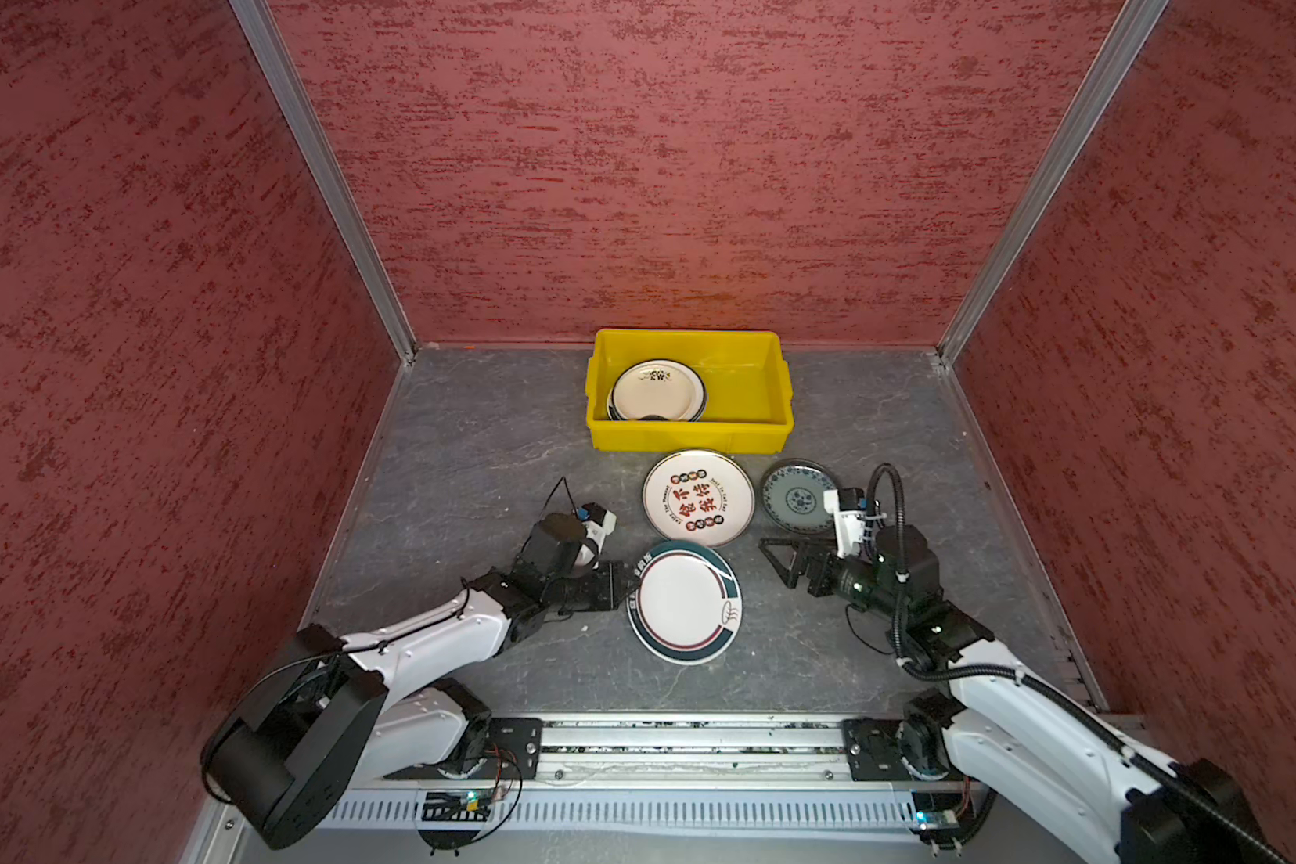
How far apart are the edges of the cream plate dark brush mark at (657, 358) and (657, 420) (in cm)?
13.5
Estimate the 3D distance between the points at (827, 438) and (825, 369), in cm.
18.9
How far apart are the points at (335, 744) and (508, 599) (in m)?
0.234
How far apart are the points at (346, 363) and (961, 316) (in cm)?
123.1
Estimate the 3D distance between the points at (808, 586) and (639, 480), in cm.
38.2
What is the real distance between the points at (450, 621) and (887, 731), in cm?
59.8
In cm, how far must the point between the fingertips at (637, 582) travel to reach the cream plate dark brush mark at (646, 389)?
39.2
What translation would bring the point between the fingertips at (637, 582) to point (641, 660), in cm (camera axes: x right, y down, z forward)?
0.7, 10.5, -2.7
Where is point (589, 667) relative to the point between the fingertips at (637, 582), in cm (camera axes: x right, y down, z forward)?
-6.9, 11.4, -3.1
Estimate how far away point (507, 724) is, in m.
0.768
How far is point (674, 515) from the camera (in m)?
0.981
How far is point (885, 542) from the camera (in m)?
0.665
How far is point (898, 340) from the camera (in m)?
1.293
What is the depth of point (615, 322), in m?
1.239
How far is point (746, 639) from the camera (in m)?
0.851
